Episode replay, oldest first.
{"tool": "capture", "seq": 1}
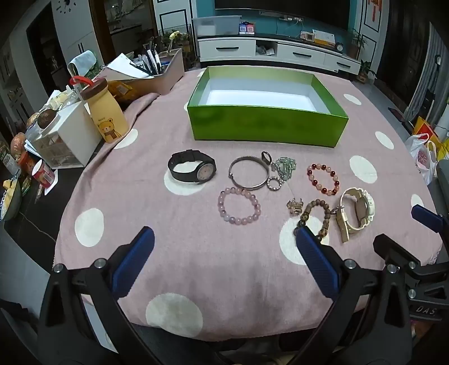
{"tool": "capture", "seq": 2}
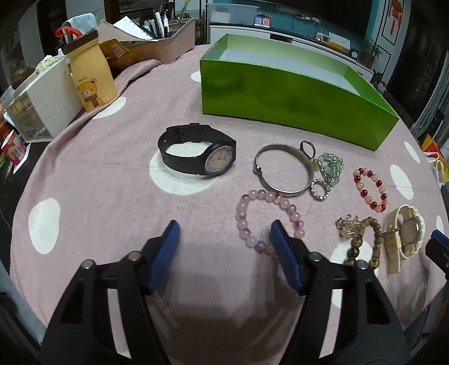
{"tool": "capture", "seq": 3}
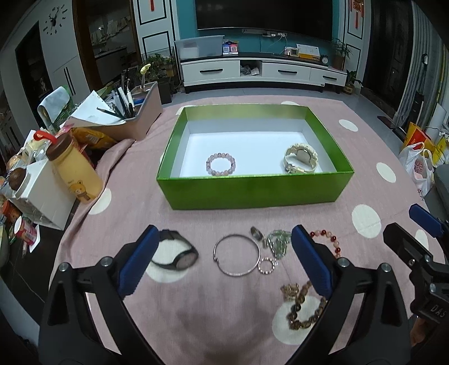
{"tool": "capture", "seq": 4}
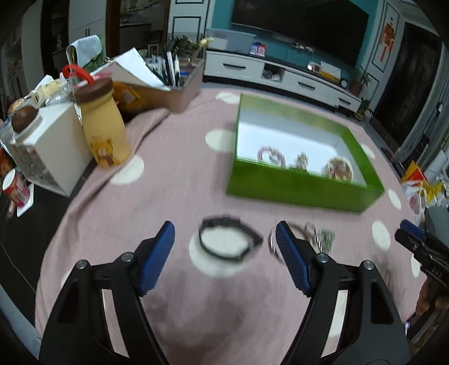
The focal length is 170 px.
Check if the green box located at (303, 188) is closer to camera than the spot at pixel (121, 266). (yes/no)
no
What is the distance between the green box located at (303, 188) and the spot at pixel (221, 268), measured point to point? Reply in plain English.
roughly 14.5 centimeters
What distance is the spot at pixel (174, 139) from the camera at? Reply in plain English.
Close to 30.8 centimeters.
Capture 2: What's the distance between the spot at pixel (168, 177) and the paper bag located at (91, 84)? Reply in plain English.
21.6 centimeters
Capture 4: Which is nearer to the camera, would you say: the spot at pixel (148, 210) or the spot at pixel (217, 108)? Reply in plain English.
That's the spot at pixel (148, 210).
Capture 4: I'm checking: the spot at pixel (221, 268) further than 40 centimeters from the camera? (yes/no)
no
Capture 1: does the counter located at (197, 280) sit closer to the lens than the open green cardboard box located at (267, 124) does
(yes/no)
yes
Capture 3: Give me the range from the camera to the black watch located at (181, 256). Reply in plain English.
18.0 centimeters or so.
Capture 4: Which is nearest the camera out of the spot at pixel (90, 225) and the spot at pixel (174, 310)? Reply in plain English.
Pretty sure it's the spot at pixel (174, 310).
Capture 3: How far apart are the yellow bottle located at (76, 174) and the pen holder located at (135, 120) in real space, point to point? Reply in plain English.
Estimated: 19.1 centimeters.
